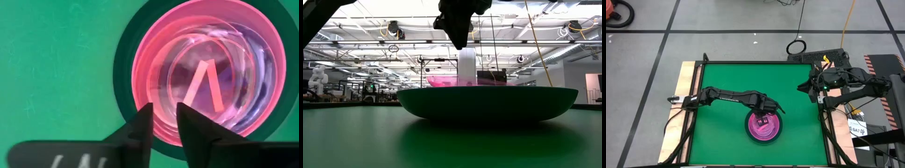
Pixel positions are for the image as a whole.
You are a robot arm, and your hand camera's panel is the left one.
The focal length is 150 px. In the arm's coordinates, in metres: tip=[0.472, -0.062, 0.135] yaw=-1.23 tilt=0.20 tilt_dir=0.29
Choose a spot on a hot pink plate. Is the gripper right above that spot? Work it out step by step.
Hot pink plate: pixel (142, 70)
Spot straight below the gripper: (157, 87)
Error right in the picture ≈ -0.021 m
Error up in the picture ≈ 0.024 m
Picture right, in the arm's axes = (cos(yaw), sin(yaw)) = (cos(-1.23), sin(-1.23)) = (0.334, -0.942)
Picture up, in the arm's axes = (-sin(yaw), cos(yaw)) = (0.942, 0.334)
Move = error right × picture right + error up × picture up = -0.021 × (0.334, -0.942) + 0.024 × (0.942, 0.334) = (0.016, 0.028) m
Target = tip + move = (0.472, -0.062) + (0.016, 0.028) = (0.488, -0.034) m
Length of the move = √(0.016² + 0.028²) = 0.032 m
Lined up (within 0.02 m)? 0.032 ≥ 0.02, so no
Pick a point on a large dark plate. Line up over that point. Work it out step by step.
Large dark plate: pixel (122, 70)
Spot straight below the gripper: (157, 87)
Error right in the picture ≈ -0.050 m
Error up in the picture ≈ 0.024 m
Picture right, in the arm's axes = (cos(yaw), sin(yaw)) = (cos(-1.23), sin(-1.23)) = (0.334, -0.942)
Picture up, in the arm's axes = (-sin(yaw), cos(yaw)) = (0.942, 0.334)
Move = error right × picture right + error up × picture up = -0.050 × (0.334, -0.942) + 0.024 × (0.942, 0.334) = (0.006, 0.055) m
Target = tip + move = (0.472, -0.062) + (0.006, 0.055) = (0.478, -0.007) m
Length of the move = √(0.006² + 0.055²) = 0.055 m
Already lined up (within 0.02 m)? 0.055 ≥ 0.02, so no
